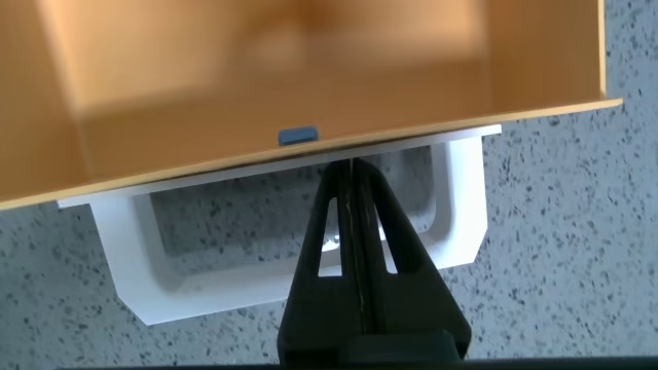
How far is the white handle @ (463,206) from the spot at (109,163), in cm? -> Roughly 14.7 cm
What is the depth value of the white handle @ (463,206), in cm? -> Roughly 14.2 cm
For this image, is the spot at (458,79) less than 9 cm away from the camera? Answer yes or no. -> No
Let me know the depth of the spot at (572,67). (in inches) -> Roughly 4.3 in
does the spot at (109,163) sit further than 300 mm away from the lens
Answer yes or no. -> No
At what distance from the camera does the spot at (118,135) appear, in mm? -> Roughly 133 mm
